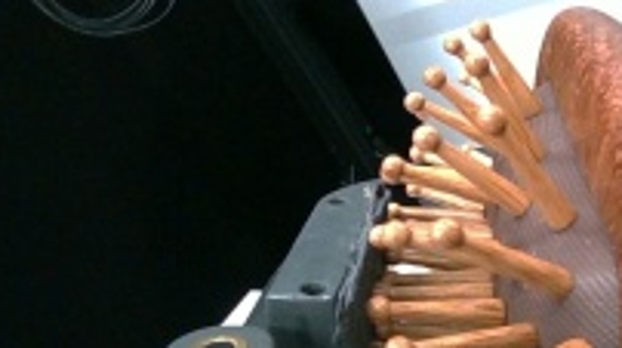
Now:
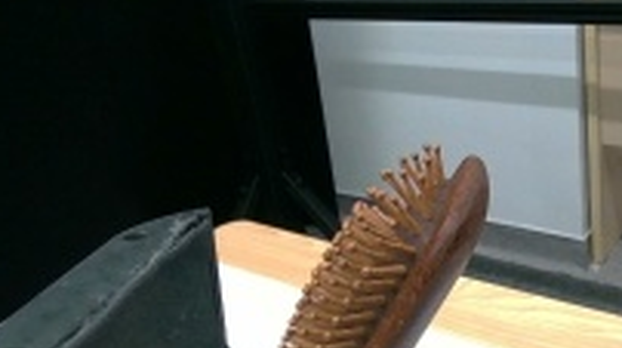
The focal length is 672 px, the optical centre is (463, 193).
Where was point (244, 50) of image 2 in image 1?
[292, 42]
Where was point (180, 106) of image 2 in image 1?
[252, 122]
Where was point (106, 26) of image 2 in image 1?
[151, 68]
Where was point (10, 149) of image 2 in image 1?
[111, 223]
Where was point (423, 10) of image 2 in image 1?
out of view
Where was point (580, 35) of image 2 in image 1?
out of view
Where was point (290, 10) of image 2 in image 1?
out of view
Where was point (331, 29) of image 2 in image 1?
out of view
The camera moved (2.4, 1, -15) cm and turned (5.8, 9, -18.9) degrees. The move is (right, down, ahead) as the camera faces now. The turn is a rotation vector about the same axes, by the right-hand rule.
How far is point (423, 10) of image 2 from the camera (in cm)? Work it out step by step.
Same point in image 1: out of view, so can't triangulate
Depth ≈ 122.2 cm
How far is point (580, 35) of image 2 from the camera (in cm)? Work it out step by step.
Same point in image 1: out of view, so can't triangulate
Depth ≈ 142.2 cm
